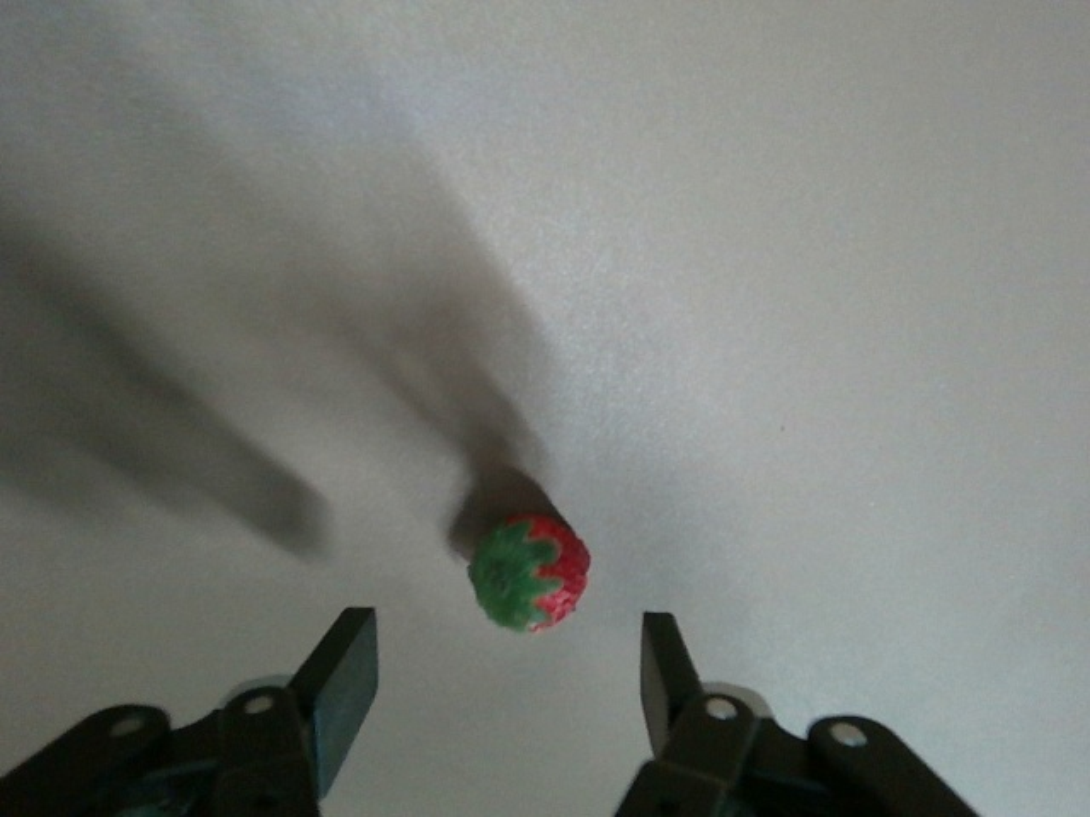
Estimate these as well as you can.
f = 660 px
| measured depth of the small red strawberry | 6.7 inches. |
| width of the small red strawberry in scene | 1.2 inches. |
